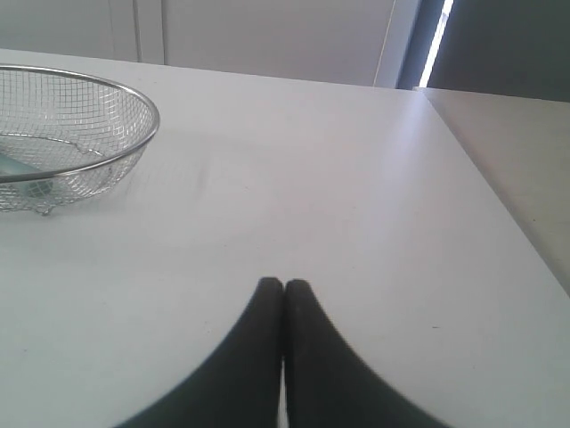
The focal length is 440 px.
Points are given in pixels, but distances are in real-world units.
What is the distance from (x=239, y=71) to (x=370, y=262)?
838mm

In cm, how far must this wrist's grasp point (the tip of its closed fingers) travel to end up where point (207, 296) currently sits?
21.6

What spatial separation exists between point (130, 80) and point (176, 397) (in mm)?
646

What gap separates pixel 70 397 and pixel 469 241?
1.113ft

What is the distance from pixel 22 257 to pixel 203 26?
830mm

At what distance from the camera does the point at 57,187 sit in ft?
1.116

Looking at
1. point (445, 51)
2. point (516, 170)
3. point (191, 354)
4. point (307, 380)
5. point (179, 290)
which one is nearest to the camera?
point (307, 380)

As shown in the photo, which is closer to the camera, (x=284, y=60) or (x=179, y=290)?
(x=179, y=290)

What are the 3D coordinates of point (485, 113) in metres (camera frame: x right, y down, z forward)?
(0.314, -0.127, 0.689)

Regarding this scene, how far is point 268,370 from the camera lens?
74 mm

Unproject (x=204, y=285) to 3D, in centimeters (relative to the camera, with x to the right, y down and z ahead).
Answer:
(-6.0, 6.8, 33.2)

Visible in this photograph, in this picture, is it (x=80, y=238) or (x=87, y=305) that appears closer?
(x=87, y=305)

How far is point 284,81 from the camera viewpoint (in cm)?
70.2

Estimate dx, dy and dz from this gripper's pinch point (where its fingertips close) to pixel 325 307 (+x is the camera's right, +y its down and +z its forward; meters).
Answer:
(0.031, 0.051, 0.206)

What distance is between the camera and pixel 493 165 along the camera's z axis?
0.552 m

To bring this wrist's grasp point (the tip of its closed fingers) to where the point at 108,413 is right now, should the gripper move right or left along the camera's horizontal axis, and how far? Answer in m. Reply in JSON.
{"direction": "left", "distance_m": 0.098}

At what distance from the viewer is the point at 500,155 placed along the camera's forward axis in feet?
1.884

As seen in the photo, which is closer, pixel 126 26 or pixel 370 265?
pixel 370 265

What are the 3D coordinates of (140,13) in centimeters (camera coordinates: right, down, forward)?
(-33.4, -42.1, 102.9)

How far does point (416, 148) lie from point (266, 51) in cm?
62.7

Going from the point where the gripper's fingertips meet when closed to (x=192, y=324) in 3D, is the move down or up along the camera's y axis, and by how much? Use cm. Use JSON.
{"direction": "down", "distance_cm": 5.7}

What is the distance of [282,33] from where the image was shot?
1.043 meters

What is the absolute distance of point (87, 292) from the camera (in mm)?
318

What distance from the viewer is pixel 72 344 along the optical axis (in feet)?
0.927

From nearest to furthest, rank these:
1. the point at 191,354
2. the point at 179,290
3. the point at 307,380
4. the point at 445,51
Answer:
the point at 307,380
the point at 191,354
the point at 179,290
the point at 445,51

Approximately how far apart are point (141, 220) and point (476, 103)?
0.574 meters

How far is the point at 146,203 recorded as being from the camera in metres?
0.407
